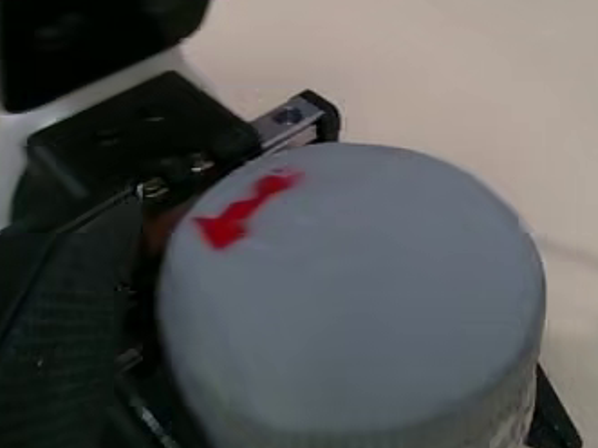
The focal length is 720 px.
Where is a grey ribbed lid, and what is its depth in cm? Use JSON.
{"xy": [355, 340], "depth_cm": 7.9}
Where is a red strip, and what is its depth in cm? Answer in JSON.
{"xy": [223, 228], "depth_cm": 9.3}
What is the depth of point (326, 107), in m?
0.165
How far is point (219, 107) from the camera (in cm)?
14.2
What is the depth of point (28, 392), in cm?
6.5
